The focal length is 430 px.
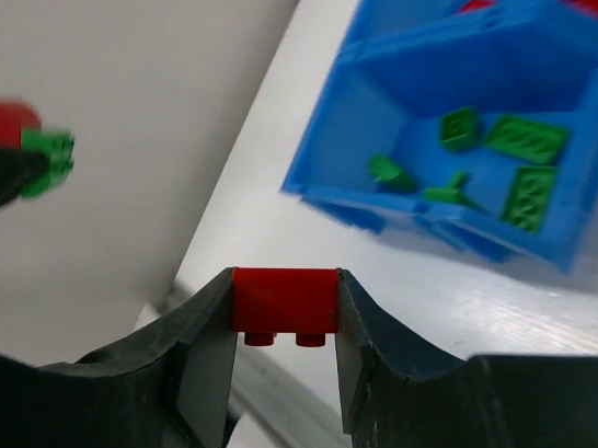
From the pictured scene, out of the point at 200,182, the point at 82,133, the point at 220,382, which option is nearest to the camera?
the point at 220,382

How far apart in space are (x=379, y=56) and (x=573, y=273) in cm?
23.8

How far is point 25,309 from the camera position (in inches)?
28.19

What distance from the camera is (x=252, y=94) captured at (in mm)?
873

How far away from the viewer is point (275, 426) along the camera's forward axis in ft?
1.544

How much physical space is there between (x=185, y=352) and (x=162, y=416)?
1.4cm

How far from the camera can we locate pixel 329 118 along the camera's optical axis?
426mm

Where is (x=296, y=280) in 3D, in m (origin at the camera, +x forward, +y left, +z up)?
(0.129, 0.001, -0.017)

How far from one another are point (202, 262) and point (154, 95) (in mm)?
314

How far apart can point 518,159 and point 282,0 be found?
2.261ft

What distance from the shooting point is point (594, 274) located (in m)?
0.292

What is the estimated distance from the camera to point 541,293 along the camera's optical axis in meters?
0.314

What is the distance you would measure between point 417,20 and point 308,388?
1.370 ft

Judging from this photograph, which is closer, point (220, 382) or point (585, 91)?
point (220, 382)

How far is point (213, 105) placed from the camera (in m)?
0.834

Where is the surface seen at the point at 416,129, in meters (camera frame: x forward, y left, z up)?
(0.464, -0.127, 0.102)

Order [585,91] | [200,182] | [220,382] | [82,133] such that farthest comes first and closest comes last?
[200,182] > [82,133] > [585,91] > [220,382]

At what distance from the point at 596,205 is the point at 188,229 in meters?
0.692

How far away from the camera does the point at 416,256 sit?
407 mm

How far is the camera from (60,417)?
0.152 feet

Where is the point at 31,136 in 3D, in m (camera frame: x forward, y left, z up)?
(0.276, 0.172, 0.056)

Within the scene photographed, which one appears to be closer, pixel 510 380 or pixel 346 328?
pixel 510 380

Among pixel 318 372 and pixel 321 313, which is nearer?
pixel 321 313
